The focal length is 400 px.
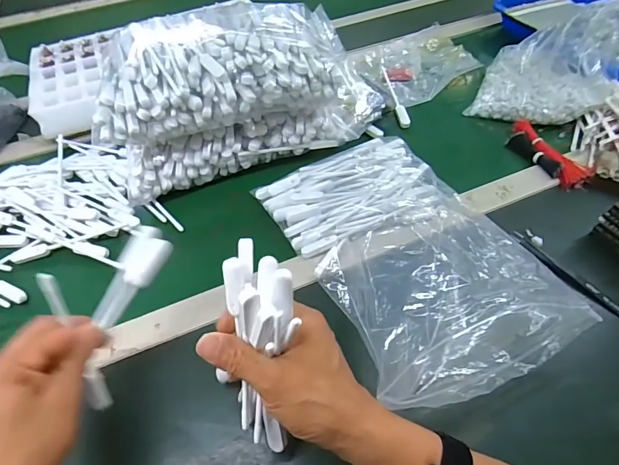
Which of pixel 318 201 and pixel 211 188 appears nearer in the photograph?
pixel 318 201

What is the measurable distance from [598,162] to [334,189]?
13.54 inches

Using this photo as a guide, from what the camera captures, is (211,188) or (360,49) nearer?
(211,188)

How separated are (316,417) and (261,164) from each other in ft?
1.242

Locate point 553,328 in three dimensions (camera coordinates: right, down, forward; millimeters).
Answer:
(223, 87, 367)

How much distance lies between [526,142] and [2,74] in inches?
31.35

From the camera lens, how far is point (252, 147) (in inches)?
20.93

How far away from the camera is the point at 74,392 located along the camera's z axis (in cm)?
28.9

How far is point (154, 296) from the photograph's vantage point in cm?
54.4

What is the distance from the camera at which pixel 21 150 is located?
0.614 m

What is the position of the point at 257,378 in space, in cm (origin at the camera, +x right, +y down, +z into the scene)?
(-3.6, 10.2, 28.2)

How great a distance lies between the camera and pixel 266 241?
0.587 meters

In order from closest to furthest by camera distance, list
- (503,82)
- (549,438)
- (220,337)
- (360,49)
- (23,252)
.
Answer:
(220,337) < (549,438) < (23,252) < (503,82) < (360,49)

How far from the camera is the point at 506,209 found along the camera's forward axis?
0.500 meters

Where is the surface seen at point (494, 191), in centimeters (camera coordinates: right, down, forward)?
(24.1, -5.4, 52.3)

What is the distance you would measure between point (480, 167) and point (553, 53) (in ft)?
0.564

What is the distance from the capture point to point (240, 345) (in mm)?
297

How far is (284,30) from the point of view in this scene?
497mm

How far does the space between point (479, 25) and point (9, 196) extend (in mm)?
840

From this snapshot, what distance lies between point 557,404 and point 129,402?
16.44 inches

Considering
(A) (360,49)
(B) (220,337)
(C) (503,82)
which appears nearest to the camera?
(B) (220,337)

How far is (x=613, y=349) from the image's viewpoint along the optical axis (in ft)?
1.270
